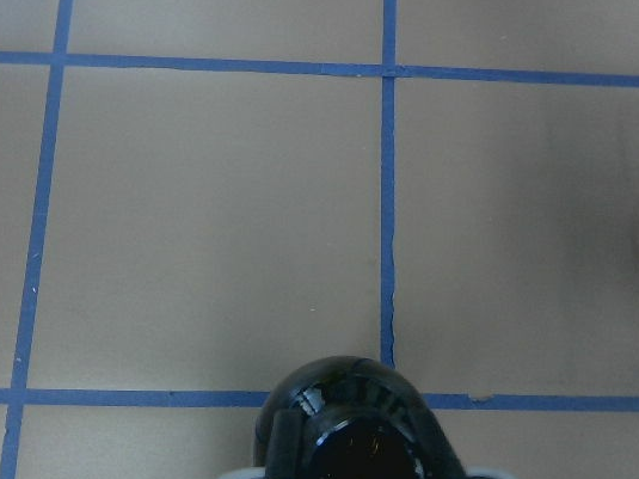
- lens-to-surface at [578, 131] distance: 16.5 inches.
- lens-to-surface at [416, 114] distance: 16.3 inches.
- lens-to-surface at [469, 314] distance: 15.1 inches.
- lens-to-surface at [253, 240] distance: 15.2 inches.
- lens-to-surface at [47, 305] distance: 14.6 inches.
